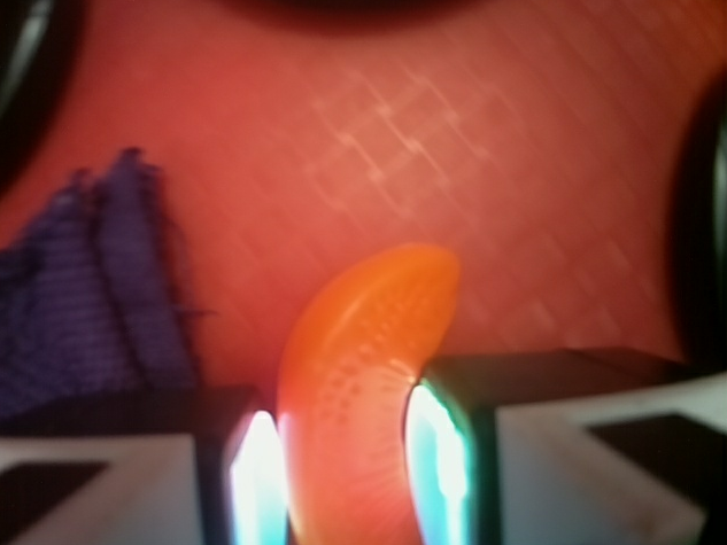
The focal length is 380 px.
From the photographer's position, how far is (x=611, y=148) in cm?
7.3

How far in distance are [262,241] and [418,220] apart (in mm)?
29

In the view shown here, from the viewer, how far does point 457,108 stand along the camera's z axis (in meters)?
0.072

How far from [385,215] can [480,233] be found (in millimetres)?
18

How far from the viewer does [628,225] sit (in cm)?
7.3

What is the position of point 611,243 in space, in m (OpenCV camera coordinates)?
(0.048, -0.006, 0.073)

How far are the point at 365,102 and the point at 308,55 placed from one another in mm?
14

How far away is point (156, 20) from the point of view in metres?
0.070

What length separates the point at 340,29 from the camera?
71 millimetres

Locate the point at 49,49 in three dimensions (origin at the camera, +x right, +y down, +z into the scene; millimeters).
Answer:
(-60, -43, 64)

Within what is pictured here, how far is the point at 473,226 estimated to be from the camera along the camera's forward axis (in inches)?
2.83

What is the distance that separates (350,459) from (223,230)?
4.6cm

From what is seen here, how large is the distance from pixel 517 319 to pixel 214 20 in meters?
0.083

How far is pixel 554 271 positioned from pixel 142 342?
76 mm

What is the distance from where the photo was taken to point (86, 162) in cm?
6.9

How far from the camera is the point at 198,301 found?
6.9 cm

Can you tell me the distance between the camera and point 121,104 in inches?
2.72

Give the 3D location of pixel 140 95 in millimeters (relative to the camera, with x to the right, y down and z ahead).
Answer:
(-43, -34, 69)
